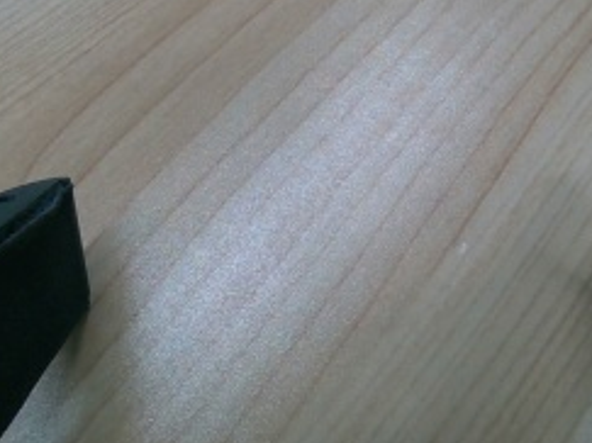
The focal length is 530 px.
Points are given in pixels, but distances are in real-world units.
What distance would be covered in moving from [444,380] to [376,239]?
0.028m

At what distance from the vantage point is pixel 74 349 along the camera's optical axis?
0.095 m

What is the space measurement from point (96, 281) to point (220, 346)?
0.087 ft

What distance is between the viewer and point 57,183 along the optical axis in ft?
0.269

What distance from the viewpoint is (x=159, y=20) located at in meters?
0.121

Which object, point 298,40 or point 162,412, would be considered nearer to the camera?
point 162,412

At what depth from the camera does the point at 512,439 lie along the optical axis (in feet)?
0.292

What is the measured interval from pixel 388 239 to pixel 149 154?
5.1cm

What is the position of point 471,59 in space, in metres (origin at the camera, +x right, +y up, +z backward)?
(0.039, 0.036, -0.116)

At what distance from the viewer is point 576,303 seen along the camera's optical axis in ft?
0.318

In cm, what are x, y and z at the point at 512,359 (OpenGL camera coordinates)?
(3.9, -2.4, -9.4)

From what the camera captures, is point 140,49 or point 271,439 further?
point 140,49

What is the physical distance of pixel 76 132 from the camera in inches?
4.35

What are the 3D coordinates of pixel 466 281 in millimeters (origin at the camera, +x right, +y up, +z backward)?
(32, -11, -99)

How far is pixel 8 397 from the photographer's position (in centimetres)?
7.0

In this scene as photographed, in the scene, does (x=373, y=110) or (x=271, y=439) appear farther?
(x=373, y=110)

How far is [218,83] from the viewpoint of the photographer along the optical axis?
0.114 m

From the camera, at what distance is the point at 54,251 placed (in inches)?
3.07

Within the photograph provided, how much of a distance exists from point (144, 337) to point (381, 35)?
82mm

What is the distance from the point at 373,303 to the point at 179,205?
4.2cm
